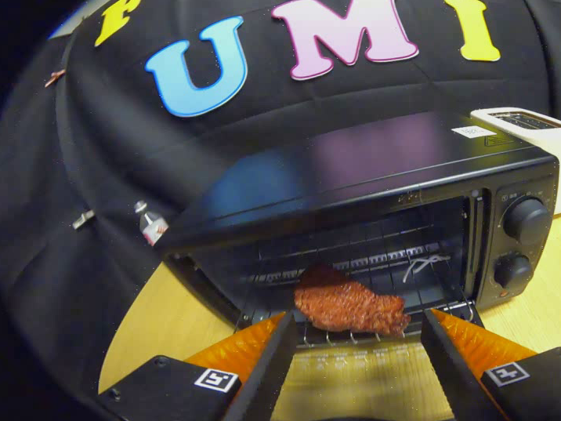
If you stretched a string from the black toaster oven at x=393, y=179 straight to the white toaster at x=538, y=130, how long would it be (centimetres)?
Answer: About 29.0 centimetres, straight-line.
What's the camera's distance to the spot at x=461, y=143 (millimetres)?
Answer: 163 millimetres or so.
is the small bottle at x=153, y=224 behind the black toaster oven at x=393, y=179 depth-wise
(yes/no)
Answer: Yes.
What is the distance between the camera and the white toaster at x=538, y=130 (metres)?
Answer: The depth is 0.195 metres.
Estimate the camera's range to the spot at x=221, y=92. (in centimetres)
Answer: 64.0 centimetres, roughly.
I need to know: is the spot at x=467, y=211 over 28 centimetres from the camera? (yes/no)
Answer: No.
